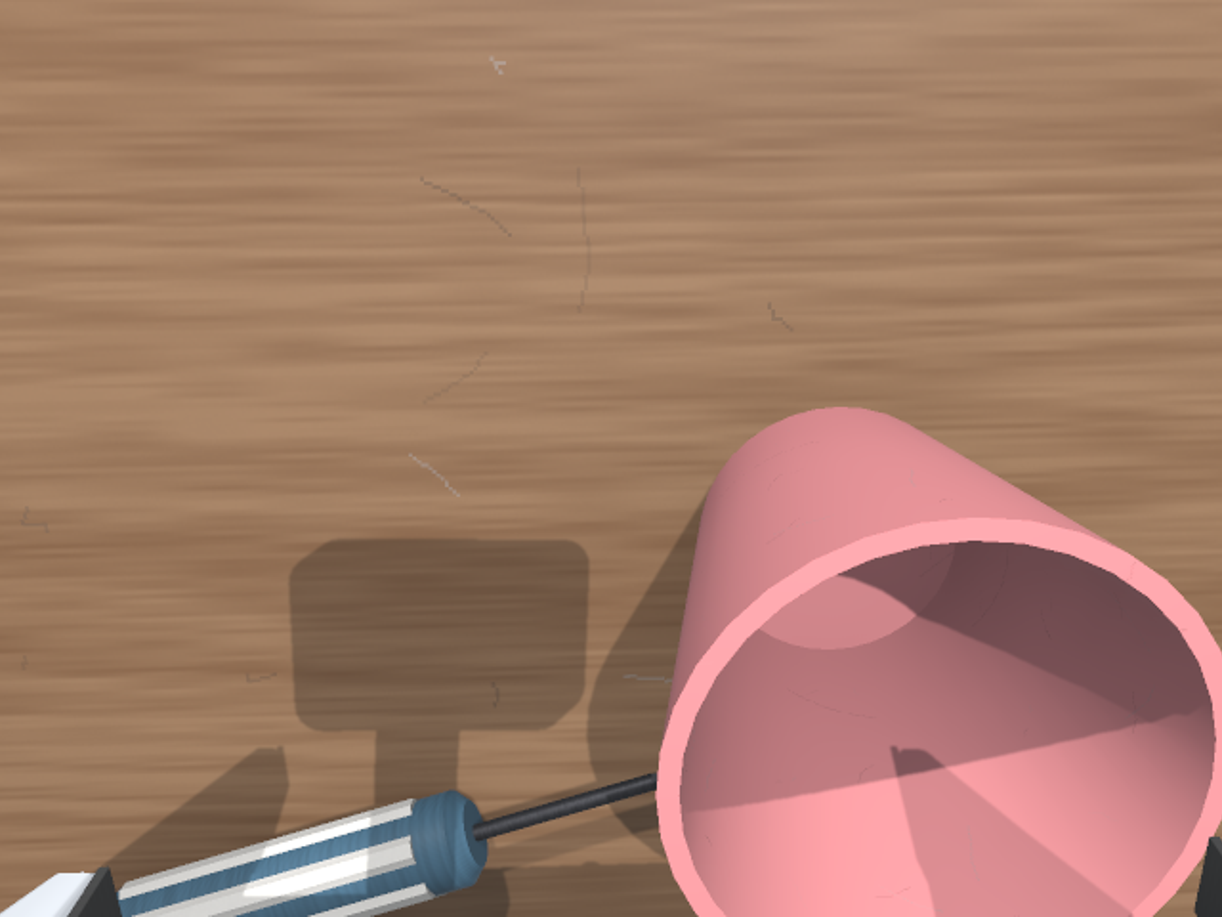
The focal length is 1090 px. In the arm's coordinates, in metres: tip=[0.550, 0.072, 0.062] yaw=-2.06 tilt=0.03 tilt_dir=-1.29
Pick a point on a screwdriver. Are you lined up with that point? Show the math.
Screwdriver: pixel (352, 860)
Going straight down, the gripper lands at: (638, 478)
Gap right in the picture ≈ -0.059 m
Gap up in the picture ≈ -0.072 m
Picture right, in the arm's axes = (cos(yaw), sin(yaw)) = (cos(-2.06), sin(-2.06)) = (-0.470, -0.883)
Picture up, in the arm's axes = (-sin(yaw), cos(yaw)) = (0.883, -0.470)
Move = gap right × picture right + gap up × picture up = -0.059 × (-0.470, -0.883) + (-0.072) × (0.883, -0.470) = (-0.036, 0.086) m
New position = tip + move = (0.550, 0.072) + (-0.036, 0.086) = (0.514, 0.158) m
Length of the move = √((-0.036)² + 0.086²) = 0.093 m
Lined up (within 0.02 m)? 0.093 ≥ 0.02, so no
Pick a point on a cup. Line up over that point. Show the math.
Cup: pixel (928, 696)
Going straight down, the gripper lands at: (638, 478)
Gap right in the picture ≈ 0.052 m
Gap up in the picture ≈ -0.036 m
Picture right, in the arm's axes = (cos(yaw), sin(yaw)) = (cos(-2.06), sin(-2.06)) = (-0.470, -0.883)
Picture up, in the arm's axes = (-sin(yaw), cos(yaw)) = (0.883, -0.470)
Move = gap right × picture right + gap up × picture up = 0.052 × (-0.470, -0.883) + (-0.036) × (0.883, -0.470) = (-0.056, -0.029) m
New position = tip + move = (0.550, 0.072) + (-0.056, -0.029) = (0.494, 0.043) m
Length of the move = √((-0.056)² + (-0.029)²) = 0.063 m
Lined up already (within 0.02 m)? 0.063 ≥ 0.02, so no
